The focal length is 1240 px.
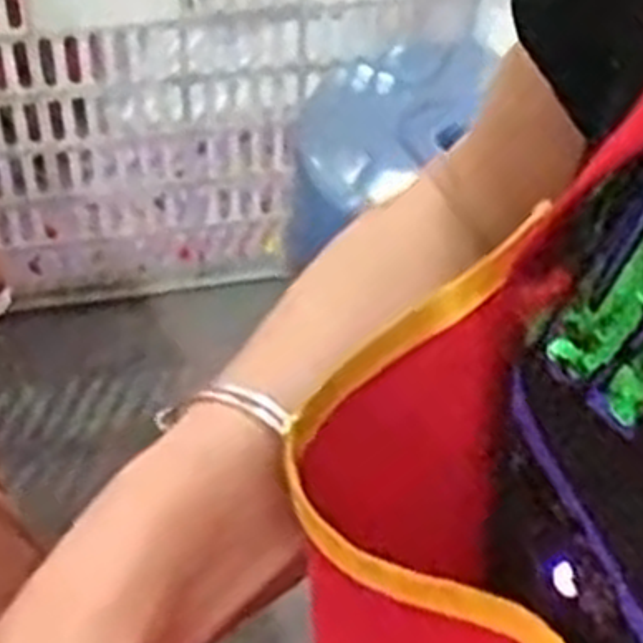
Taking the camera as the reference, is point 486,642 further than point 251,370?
No

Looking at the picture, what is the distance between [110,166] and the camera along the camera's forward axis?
43.92 inches

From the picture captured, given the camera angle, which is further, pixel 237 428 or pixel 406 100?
pixel 406 100

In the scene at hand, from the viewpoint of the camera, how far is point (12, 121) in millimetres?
1031

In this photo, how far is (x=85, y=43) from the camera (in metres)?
0.997

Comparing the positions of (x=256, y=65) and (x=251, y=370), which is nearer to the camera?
(x=251, y=370)

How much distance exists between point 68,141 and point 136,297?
193mm

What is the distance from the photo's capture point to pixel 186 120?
3.587 ft

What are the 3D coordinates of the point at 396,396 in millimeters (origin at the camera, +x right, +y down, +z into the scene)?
(15, 15, 255)

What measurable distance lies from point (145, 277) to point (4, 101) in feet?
0.833

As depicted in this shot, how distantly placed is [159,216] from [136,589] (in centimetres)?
93.8

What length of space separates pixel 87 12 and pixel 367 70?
22.7cm

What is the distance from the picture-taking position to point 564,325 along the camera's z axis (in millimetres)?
219

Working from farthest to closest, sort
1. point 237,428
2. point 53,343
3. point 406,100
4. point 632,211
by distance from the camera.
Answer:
point 53,343, point 406,100, point 237,428, point 632,211

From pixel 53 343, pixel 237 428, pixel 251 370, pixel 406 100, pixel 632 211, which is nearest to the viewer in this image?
pixel 632 211

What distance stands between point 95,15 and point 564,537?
0.841 metres

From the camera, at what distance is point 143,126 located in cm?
109.6

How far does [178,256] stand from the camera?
3.954 ft

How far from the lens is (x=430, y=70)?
100.4 cm

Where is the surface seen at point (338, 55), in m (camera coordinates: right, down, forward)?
(0.015, -0.230, 1.065)

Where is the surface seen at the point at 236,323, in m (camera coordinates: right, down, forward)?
(-0.083, 0.002, 1.210)

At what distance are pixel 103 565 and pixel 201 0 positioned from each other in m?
0.762

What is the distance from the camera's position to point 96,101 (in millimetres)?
1052
